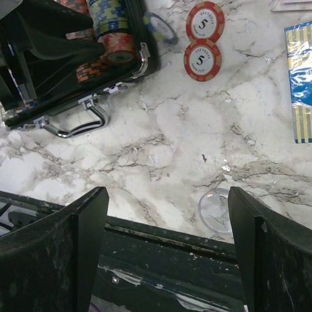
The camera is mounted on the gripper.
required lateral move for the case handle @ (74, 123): Left.
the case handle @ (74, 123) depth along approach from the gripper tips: 211 millimeters.
